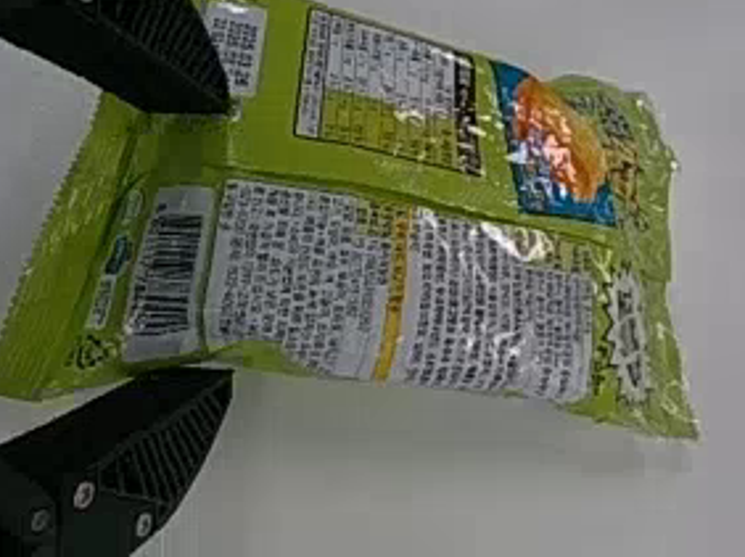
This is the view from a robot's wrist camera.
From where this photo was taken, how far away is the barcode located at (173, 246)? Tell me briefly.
The estimated depth of the barcode located at (173, 246) from the camera is 16 cm.
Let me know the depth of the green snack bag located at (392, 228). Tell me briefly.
Along the camera's viewing axis, the green snack bag located at (392, 228) is 18 cm out.
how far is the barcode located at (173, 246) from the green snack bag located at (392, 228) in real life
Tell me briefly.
The green snack bag located at (392, 228) and the barcode located at (173, 246) are 6 cm apart.
